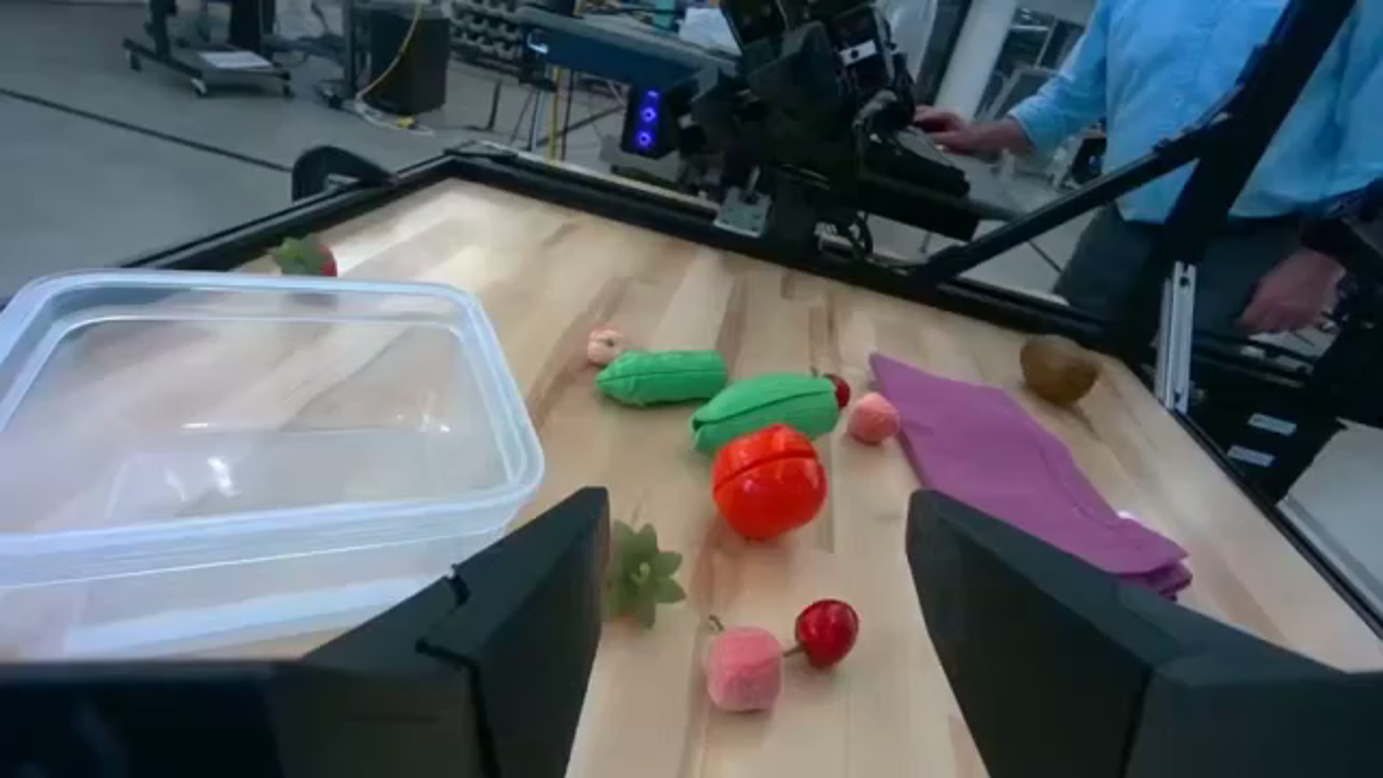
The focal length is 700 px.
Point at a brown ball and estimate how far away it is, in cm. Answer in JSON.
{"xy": [1059, 364], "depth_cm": 49.8}
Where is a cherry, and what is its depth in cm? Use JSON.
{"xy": [828, 619], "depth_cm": 26.2}
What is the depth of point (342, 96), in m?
2.252
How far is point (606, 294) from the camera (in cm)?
49.3
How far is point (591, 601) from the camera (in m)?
0.093
